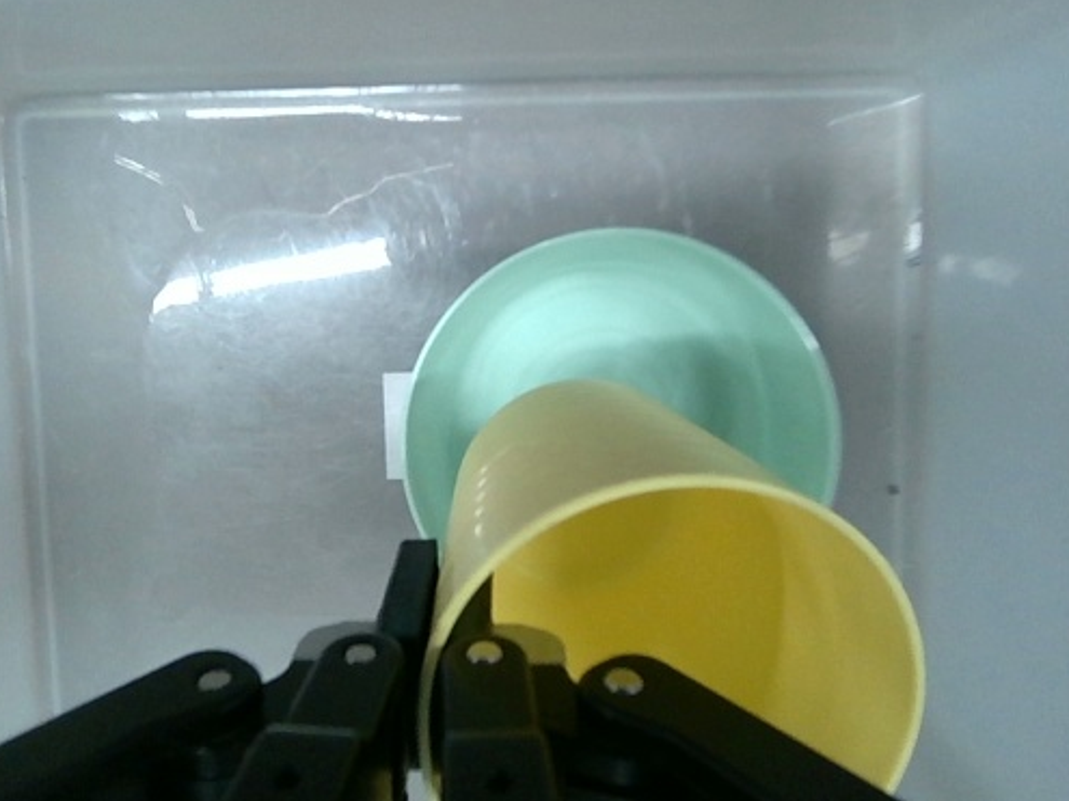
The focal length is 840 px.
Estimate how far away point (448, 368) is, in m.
0.264
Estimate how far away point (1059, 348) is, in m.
0.212
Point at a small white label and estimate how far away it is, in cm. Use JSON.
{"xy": [394, 383], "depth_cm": 27.6}
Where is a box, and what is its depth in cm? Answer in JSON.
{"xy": [96, 417], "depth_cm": 27.7}
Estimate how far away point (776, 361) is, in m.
0.261
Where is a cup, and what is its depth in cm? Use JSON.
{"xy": [625, 534], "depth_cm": 21.5}
